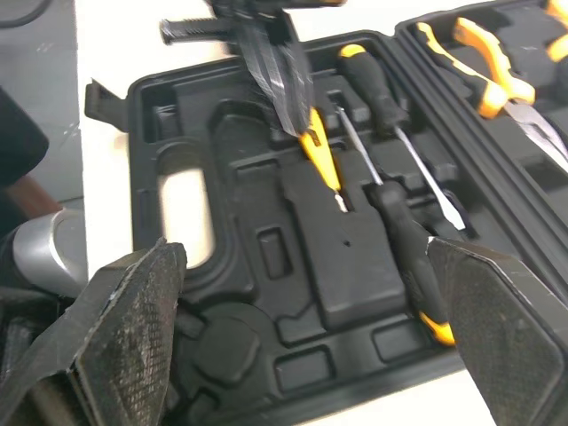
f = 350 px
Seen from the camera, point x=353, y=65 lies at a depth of 240 mm.
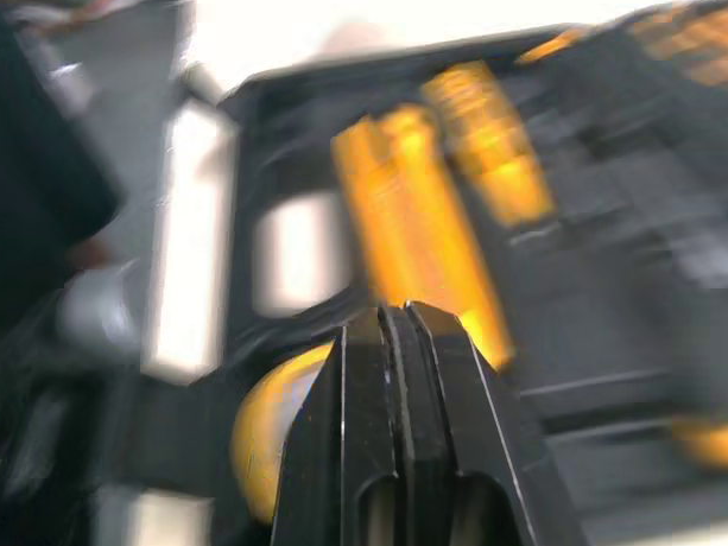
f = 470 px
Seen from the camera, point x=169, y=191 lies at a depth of 216 mm.
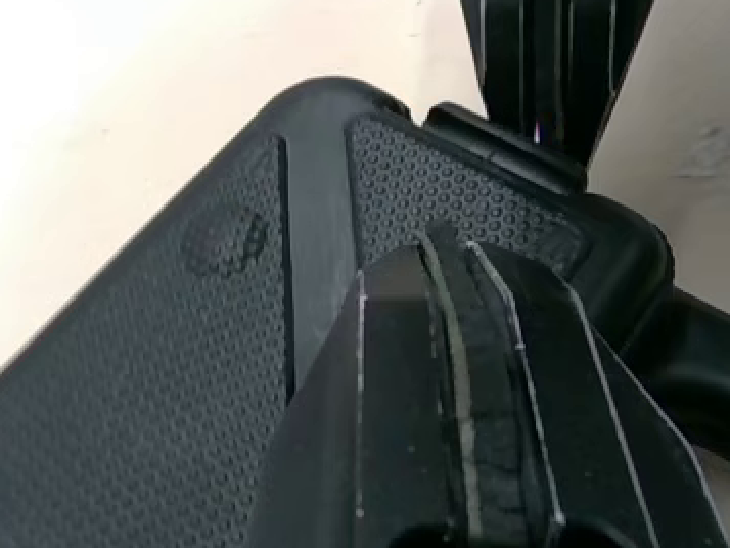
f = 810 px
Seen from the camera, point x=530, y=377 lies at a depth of 63 mm.
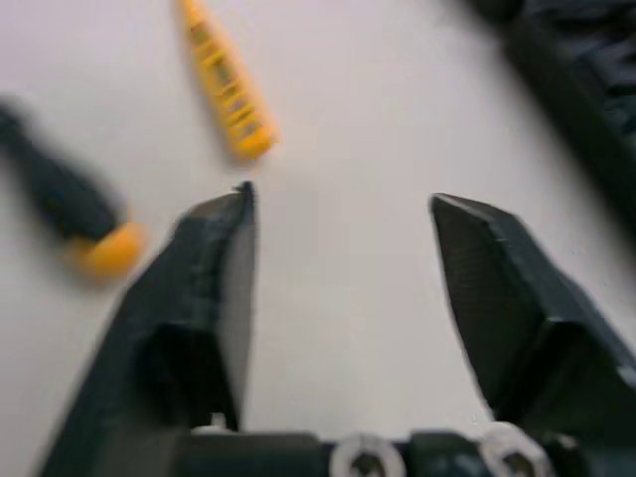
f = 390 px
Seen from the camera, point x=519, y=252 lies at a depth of 65 mm.
